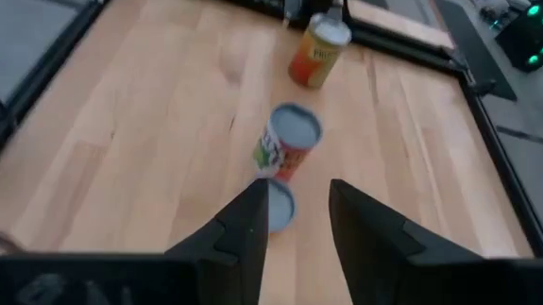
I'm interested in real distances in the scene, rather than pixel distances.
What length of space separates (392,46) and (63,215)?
25.44 inches

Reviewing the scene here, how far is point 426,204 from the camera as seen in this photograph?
1.488ft

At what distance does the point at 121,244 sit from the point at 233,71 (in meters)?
0.300

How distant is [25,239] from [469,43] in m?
3.543

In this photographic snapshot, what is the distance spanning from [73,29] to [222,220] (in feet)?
1.615

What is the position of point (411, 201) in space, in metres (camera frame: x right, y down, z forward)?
(0.203, 0.071, 0.447)

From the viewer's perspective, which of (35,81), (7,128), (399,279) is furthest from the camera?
(35,81)

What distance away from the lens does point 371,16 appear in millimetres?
719

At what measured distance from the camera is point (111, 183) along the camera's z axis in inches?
13.10

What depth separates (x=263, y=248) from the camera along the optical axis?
0.089 meters

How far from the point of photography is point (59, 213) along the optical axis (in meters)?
0.301

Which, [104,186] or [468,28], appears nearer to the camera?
[104,186]

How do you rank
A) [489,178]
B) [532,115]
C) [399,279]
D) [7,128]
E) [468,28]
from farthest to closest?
[468,28]
[532,115]
[489,178]
[7,128]
[399,279]

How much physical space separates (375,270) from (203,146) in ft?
1.123

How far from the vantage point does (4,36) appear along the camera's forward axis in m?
1.265

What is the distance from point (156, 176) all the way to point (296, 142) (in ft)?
0.544

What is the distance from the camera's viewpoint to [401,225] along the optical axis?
7.2 centimetres

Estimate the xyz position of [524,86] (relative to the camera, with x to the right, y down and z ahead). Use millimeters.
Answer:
(2302, -601, 2754)

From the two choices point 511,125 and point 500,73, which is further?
point 500,73

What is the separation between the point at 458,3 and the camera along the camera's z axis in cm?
338.7

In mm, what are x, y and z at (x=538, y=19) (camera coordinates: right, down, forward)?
(2513, -1252, 2838)

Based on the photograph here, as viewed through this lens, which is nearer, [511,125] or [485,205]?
[485,205]

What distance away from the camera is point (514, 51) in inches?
119.61
